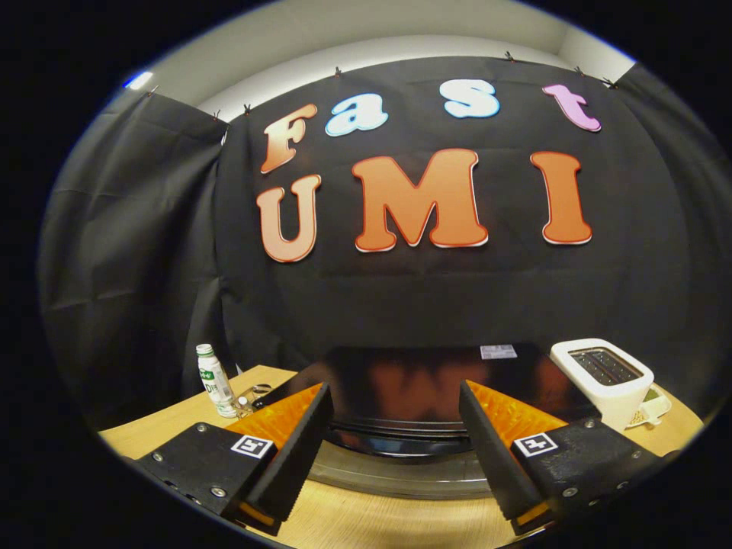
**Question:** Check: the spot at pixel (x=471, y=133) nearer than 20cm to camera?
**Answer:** No.

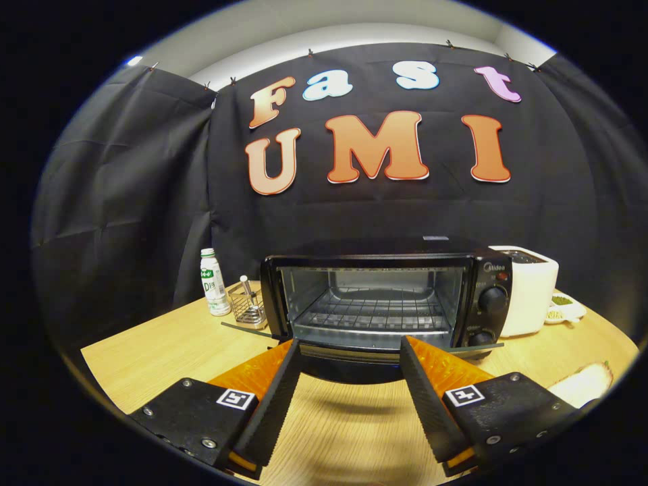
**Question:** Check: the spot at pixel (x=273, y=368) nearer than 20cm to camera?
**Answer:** Yes.

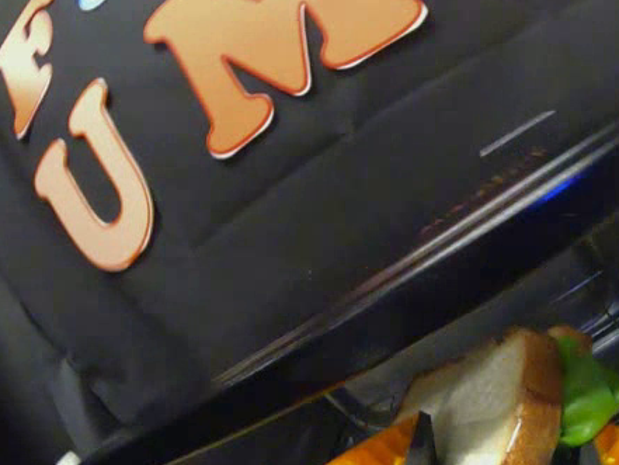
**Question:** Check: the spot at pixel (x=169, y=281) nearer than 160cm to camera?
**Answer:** Yes.

